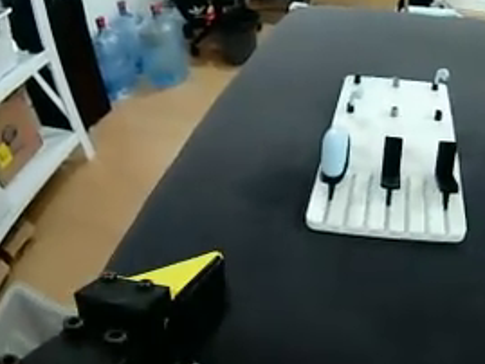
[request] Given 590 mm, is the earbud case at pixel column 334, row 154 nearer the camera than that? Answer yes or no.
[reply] yes
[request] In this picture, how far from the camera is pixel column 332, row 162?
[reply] 370 mm
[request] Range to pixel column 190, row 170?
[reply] 468 mm
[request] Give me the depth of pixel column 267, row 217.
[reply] 394 mm
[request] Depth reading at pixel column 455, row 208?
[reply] 340 mm
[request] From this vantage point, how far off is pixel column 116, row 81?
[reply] 2108 mm
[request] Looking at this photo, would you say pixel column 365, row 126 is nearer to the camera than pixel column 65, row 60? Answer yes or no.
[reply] yes
